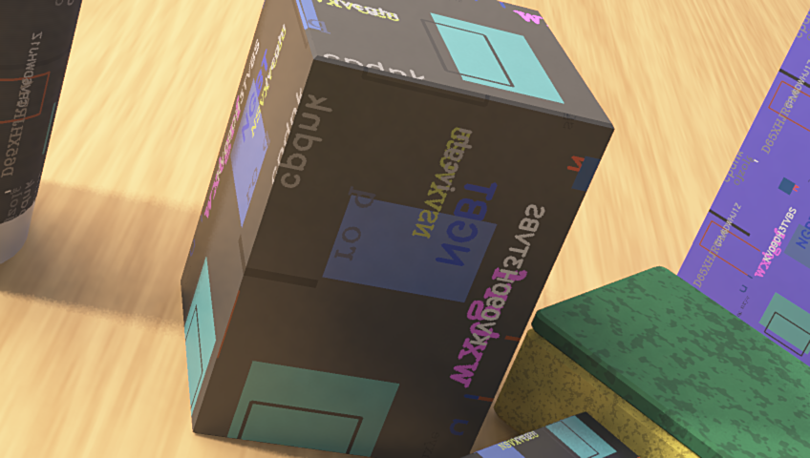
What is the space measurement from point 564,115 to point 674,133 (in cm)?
35.3

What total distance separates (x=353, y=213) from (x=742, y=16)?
2.042ft

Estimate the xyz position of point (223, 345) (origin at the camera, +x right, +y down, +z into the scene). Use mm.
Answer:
(-45, 29, 345)

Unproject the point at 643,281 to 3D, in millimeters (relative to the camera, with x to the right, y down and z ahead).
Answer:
(74, 17, 432)

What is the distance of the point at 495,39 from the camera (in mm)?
357

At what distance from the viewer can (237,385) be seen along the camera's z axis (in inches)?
13.88

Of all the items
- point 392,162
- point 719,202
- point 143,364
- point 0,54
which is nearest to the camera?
point 392,162

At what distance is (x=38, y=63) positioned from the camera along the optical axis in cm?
36.3

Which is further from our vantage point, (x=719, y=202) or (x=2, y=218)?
(x=719, y=202)

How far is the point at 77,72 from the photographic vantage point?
1.690ft

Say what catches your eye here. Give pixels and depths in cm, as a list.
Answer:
- box (382, 222): 33.4 cm

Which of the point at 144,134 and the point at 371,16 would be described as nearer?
the point at 371,16

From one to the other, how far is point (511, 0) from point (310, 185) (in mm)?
460

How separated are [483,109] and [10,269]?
0.154 meters

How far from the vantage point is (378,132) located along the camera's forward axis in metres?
0.321

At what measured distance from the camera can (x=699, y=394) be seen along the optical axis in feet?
1.259

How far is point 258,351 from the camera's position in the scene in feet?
1.142

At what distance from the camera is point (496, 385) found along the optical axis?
36.8 centimetres
